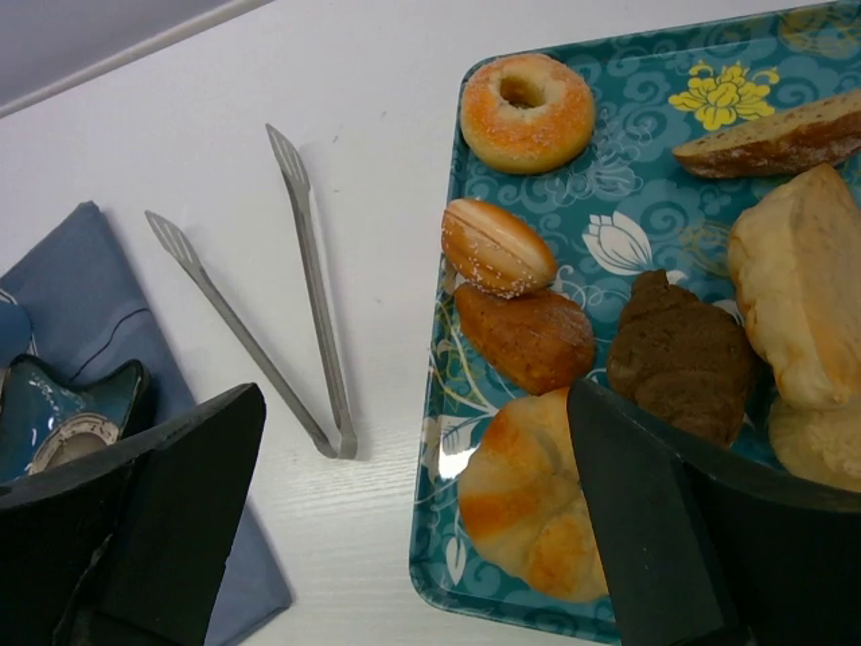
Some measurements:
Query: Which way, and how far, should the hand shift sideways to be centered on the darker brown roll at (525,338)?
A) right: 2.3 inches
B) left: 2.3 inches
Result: A
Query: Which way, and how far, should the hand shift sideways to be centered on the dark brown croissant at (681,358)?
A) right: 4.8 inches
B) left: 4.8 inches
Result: A
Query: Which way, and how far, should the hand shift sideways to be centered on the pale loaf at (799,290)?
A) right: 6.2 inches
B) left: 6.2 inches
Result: A
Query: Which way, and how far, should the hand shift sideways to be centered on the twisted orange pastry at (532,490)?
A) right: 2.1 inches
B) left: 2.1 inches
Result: A
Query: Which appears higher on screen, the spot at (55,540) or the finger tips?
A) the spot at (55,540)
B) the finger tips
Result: B
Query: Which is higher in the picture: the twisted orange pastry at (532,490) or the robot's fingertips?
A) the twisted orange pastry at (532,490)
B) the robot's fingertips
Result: B
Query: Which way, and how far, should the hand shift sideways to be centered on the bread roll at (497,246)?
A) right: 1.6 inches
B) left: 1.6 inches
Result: A
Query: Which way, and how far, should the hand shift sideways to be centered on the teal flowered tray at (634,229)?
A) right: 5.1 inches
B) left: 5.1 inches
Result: A
